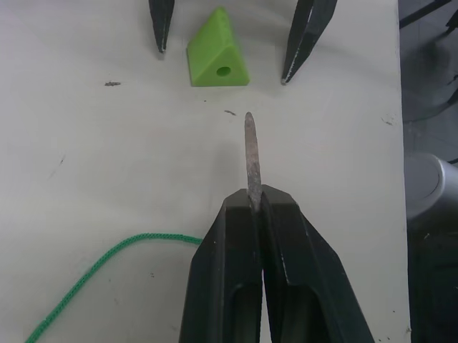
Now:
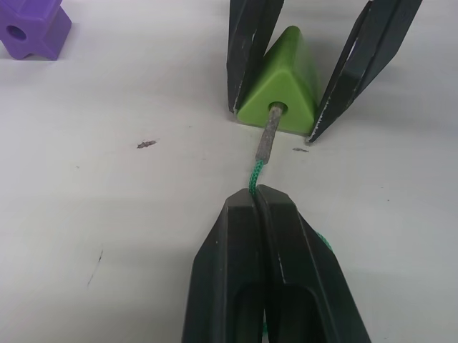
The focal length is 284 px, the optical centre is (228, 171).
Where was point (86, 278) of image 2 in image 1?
[49, 170]
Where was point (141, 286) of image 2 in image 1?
[90, 182]
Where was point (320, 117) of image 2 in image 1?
moved
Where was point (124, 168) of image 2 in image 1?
[91, 99]
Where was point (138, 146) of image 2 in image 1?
[105, 84]
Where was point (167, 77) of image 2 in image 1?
[141, 36]
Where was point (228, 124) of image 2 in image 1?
[181, 83]
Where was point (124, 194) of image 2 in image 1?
[88, 117]
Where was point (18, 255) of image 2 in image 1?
out of view
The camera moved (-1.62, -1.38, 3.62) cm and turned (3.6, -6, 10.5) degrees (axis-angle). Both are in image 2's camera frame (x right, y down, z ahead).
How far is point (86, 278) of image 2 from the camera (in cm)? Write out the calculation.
Match in image 1: (49, 170)
Lens distortion: small
Corrected for the turn = (49, 170) rotated by (-3.6, 6, -10.5) degrees = (91, 216)
Parallax in y = 216 - 278 = -62 px
Pixels from centre = 216 - 171 = 45 px
Depth = (focal length × move down - pixels from centre × move ahead) / parallax = (284 × (-1.38) - 45 × 3.62) / (-62) = (-391.92 - 162.9) / (-62) = -554.82 / (-62) = 8.9 cm
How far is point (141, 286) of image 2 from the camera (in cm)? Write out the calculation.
Match in image 1: (90, 182)
Lens distortion: small
Corrected for the turn = (90, 182) rotated by (-3.6, 6, -10.5) degrees = (130, 220)
Parallax in y = 220 - 286 = -66 px
Pixels from centre = 220 - 171 = 49 px
Depth = (focal length × move down - pixels from centre × move ahead) / parallax = (284 × (-1.38) - 49 × 3.62) / (-66) = (-391.92 - 177.38) / (-66) = -569.3 / (-66) = 8.6 cm
